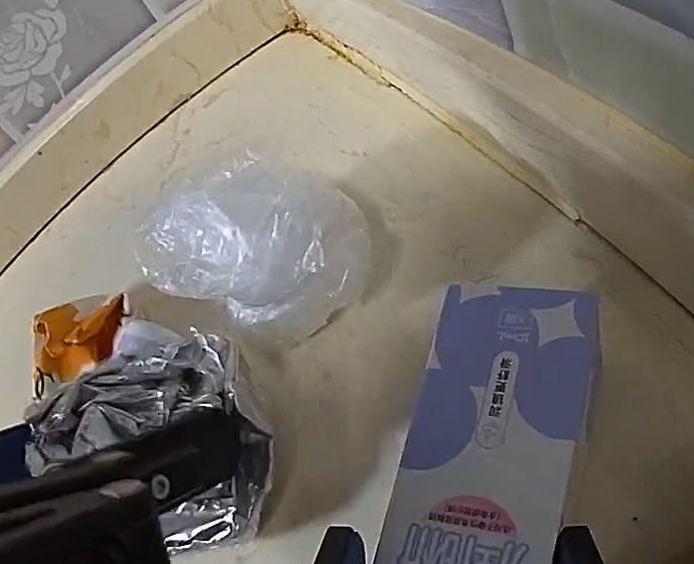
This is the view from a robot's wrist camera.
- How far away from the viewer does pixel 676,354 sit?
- Around 140 mm.
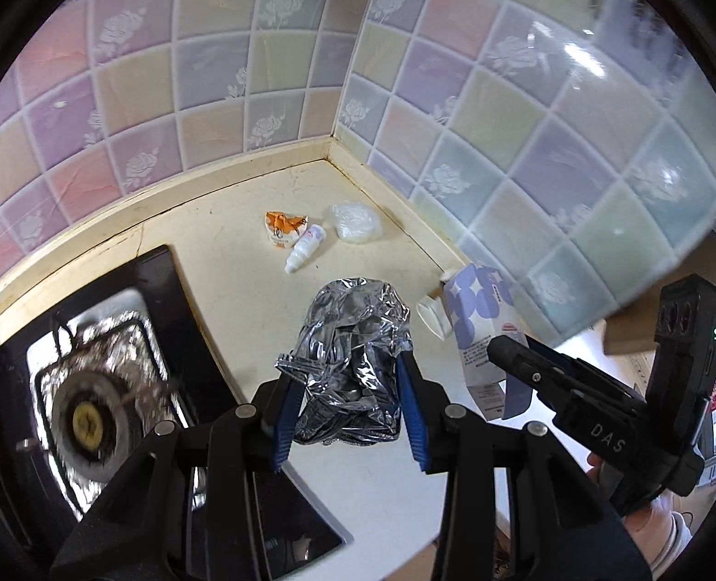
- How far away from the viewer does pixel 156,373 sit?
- Around 232 mm.
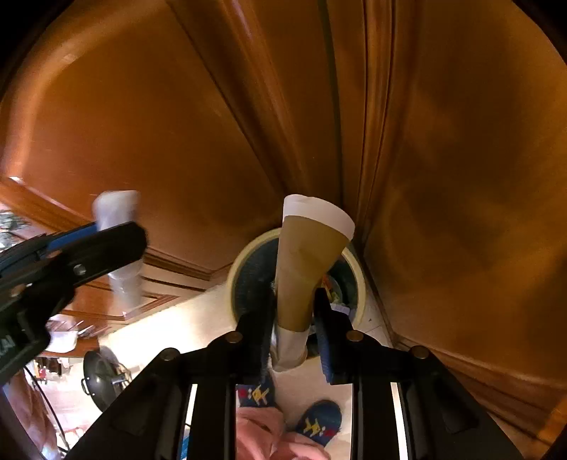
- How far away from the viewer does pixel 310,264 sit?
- Around 103 mm.
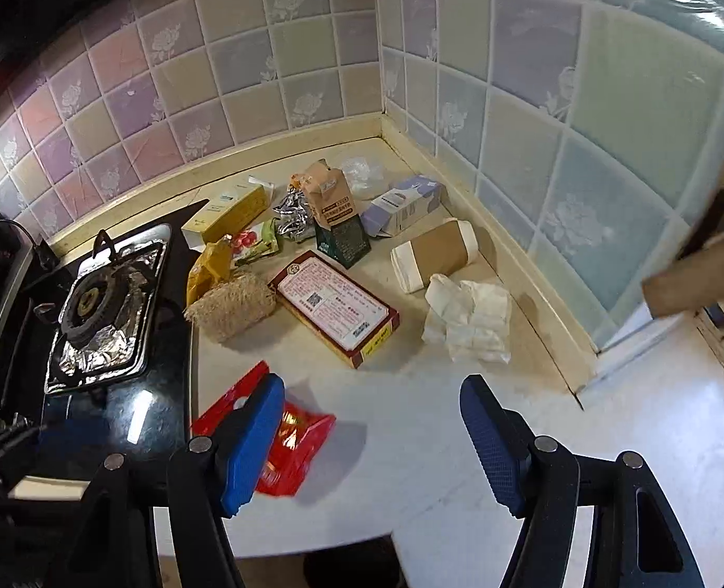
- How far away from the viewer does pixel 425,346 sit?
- Around 264 mm.
